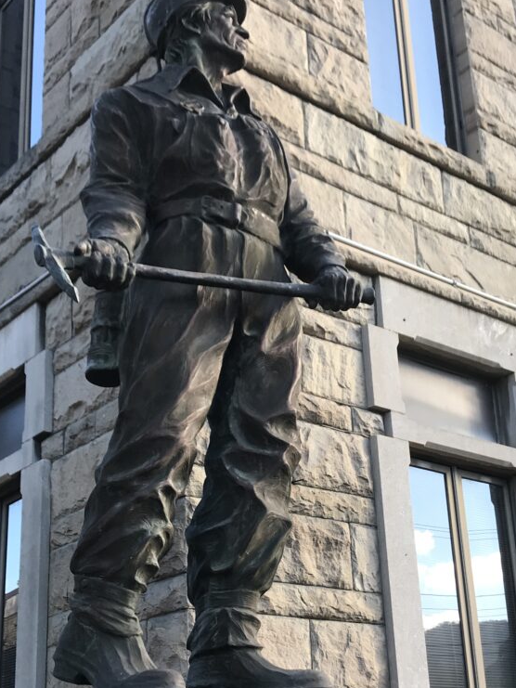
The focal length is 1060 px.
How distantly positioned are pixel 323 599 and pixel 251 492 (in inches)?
81.3

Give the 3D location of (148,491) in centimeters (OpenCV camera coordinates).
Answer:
(-34, 45, 325)

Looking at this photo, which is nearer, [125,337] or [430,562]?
[125,337]

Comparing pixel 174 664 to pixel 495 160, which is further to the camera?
pixel 495 160

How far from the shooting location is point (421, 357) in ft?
22.5

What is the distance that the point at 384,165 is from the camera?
6962 mm

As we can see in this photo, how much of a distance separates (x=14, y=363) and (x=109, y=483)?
3.66 m

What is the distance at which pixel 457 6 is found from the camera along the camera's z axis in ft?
27.6

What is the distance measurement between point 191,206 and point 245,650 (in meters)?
1.50

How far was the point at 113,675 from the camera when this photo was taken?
3055 mm

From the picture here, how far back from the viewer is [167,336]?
346 centimetres

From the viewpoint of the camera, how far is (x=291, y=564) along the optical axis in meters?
5.30

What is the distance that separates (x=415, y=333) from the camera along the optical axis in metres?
6.61

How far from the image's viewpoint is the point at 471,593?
6.56 meters

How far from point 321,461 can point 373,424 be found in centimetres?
52

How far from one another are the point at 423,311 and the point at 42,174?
2618 mm

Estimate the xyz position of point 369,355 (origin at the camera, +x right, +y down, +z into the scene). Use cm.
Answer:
(65, 7, 618)

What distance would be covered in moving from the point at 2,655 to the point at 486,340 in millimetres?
3746

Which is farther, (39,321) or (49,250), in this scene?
(39,321)

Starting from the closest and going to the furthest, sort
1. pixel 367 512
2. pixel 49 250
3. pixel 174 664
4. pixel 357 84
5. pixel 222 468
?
1. pixel 49 250
2. pixel 222 468
3. pixel 174 664
4. pixel 367 512
5. pixel 357 84

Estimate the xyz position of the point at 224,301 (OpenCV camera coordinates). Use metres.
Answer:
(-0.11, -0.14, 3.60)

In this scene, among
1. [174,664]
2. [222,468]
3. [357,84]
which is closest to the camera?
[222,468]

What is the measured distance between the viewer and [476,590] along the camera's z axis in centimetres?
664
